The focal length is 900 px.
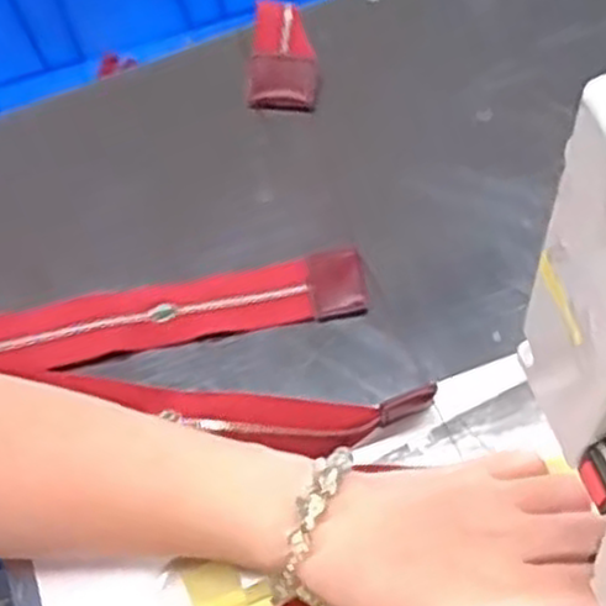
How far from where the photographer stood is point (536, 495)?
34.7 cm

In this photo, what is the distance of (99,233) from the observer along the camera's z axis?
49.0 cm

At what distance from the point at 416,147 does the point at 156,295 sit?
0.494 feet

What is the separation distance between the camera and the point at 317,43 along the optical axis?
51.8cm

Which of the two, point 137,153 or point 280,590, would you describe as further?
point 137,153

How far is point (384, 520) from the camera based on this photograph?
13.43 inches

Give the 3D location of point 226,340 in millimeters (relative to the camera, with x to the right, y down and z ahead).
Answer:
(-36, 19, 442)

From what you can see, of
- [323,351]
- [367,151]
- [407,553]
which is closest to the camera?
[407,553]

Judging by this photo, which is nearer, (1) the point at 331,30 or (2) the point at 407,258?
(2) the point at 407,258

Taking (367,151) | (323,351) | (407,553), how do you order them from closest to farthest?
(407,553) → (323,351) → (367,151)

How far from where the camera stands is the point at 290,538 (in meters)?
0.34

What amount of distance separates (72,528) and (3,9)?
0.71 meters

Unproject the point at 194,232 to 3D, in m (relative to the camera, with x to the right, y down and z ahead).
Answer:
(-0.054, -0.033, 0.476)

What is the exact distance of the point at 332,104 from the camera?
0.50 meters

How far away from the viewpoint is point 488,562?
33.1cm

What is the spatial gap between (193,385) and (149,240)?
0.09 m

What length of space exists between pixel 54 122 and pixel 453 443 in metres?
0.27

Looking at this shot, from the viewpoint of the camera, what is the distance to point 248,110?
0.50 m

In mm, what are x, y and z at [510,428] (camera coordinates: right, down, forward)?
(94, 57, 400)

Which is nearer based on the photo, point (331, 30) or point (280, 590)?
point (280, 590)

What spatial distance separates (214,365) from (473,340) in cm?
12.4

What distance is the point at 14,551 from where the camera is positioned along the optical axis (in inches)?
14.85

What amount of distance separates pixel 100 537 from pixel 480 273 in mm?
214
